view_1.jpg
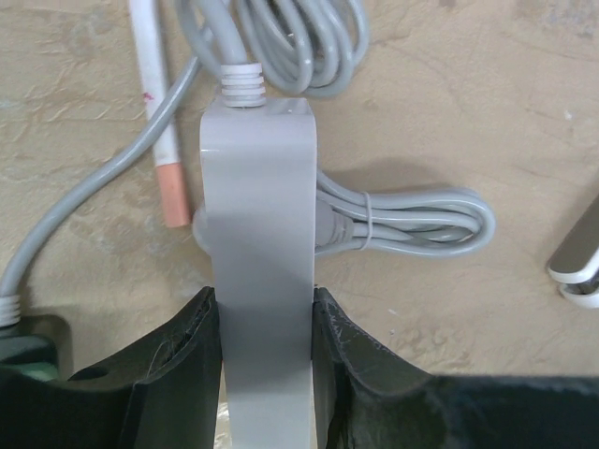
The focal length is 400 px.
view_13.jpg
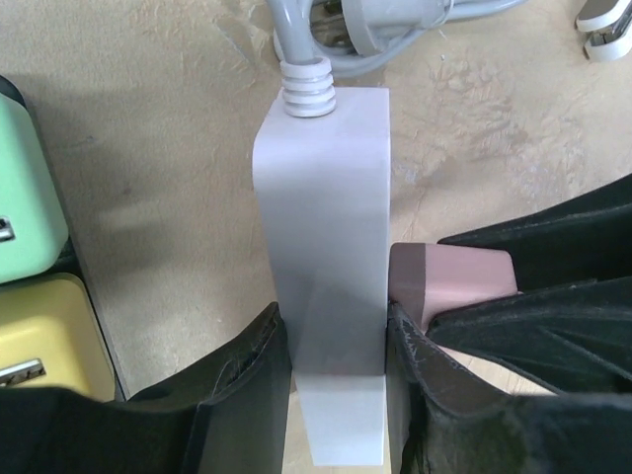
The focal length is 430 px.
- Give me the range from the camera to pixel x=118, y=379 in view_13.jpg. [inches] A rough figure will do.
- 7 in
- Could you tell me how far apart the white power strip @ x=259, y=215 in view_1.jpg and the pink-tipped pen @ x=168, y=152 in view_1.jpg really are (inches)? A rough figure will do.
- 4 in
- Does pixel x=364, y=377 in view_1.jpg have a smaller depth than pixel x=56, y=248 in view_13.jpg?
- Yes
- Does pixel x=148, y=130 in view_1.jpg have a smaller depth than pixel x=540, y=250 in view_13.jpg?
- No
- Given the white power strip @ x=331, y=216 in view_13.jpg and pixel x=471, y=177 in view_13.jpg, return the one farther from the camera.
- Pixel x=471, y=177 in view_13.jpg
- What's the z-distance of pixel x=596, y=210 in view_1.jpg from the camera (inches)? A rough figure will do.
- 12 in
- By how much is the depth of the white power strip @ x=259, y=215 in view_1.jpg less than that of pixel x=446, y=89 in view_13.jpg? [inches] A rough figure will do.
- 6 in
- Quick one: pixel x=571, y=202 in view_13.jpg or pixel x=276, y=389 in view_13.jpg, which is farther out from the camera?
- Pixel x=571, y=202 in view_13.jpg
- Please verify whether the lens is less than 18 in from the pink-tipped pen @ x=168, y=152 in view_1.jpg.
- Yes
